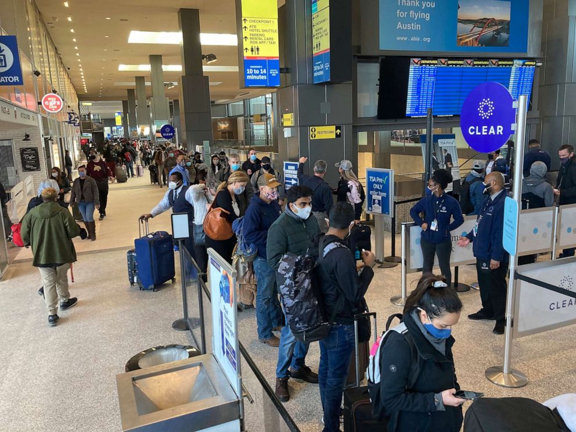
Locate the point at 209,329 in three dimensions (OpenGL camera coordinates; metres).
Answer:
(-0.71, -1.03, -4.19)

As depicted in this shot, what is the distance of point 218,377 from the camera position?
90.4 inches

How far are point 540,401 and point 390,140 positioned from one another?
11966 mm

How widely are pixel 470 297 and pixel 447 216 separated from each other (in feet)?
4.39

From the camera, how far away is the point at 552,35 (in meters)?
10.9

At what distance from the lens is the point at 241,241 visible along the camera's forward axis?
196 inches

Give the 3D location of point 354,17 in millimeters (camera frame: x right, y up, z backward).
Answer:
(1259, 3766, -8758)

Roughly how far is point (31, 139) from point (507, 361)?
1361 cm

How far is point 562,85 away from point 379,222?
6.55m

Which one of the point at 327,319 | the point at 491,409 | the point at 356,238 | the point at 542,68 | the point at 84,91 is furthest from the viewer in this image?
the point at 84,91

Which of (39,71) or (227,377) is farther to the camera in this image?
(39,71)

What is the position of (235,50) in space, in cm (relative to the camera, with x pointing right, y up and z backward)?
(-269, 848, -2366)

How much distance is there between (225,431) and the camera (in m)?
2.10

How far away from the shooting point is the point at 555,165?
1147cm

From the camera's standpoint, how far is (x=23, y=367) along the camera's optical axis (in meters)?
4.80

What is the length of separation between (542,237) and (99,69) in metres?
30.3

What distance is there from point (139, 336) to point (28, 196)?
8.54 meters

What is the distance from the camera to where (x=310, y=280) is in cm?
303

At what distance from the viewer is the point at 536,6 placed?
10359 mm

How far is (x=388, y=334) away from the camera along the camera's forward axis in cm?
227

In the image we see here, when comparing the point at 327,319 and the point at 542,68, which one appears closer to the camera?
the point at 327,319

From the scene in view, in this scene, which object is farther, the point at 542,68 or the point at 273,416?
the point at 542,68

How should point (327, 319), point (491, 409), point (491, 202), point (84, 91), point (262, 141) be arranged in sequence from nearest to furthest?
point (491, 409) < point (327, 319) < point (491, 202) < point (262, 141) < point (84, 91)
